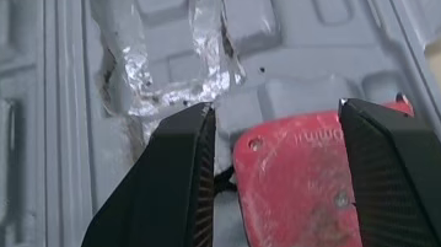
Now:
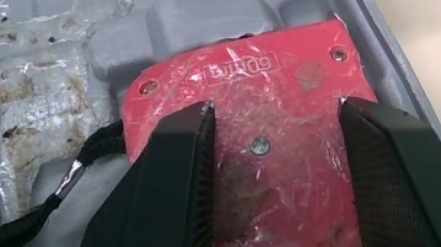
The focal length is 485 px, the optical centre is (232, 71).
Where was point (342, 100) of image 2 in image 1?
hidden
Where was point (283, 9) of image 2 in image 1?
[365, 83]
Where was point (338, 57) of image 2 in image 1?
hidden
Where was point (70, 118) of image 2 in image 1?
hidden
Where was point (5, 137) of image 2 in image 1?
hidden
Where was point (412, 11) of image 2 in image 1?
out of view
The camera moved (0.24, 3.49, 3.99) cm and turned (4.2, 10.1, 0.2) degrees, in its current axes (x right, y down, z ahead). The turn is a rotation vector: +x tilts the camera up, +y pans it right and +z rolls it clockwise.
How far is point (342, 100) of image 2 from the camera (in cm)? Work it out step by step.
In image 1: hidden, so can't triangulate
Depth by eye ≈ 10.9 cm
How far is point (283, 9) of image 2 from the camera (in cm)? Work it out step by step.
In image 1: (365, 83)
Lens distortion: small
With the camera's turn undone = (365, 83) rotated by (-4.2, -10.1, -0.2) degrees = (277, 118)
Parallax in y = 118 - 9 = 109 px
Pixels from centre = 118 - 71 = 47 px
Depth = (focal length × move down - pixels from centre × move ahead) / parallax = (485 × 3.49 - 47 × 3.99) / 109 = (1692.65 - 187.53) / 109 = 1505.12 / 109 = 13.8 cm
